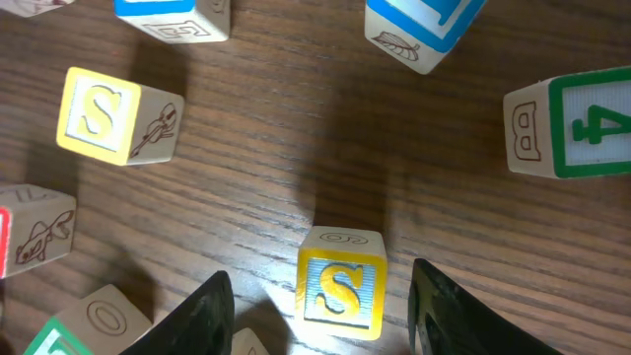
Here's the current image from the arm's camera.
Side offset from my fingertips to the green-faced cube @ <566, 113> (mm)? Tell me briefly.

For the green-faced cube @ <566, 113>: 76 mm to the right.

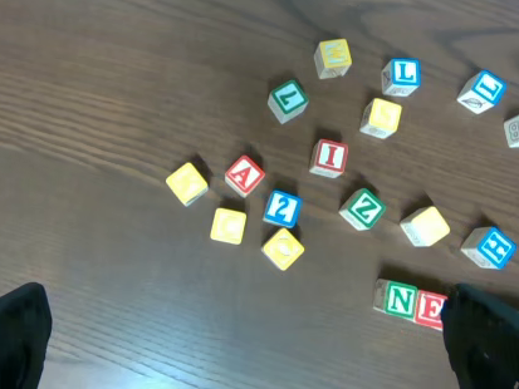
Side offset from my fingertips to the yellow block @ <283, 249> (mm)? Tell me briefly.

For the yellow block @ <283, 249>: 39 mm to the right.

